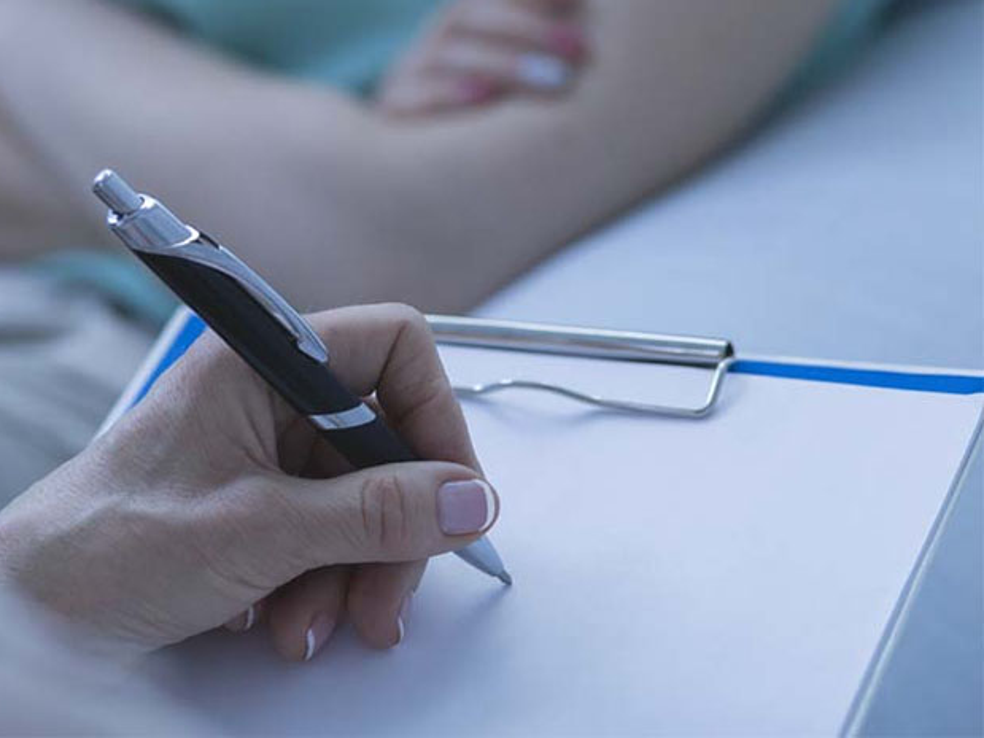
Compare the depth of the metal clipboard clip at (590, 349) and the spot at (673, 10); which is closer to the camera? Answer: metal clipboard clip at (590, 349)
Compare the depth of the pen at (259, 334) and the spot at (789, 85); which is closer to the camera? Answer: pen at (259, 334)
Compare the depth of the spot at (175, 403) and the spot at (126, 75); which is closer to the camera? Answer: spot at (175, 403)
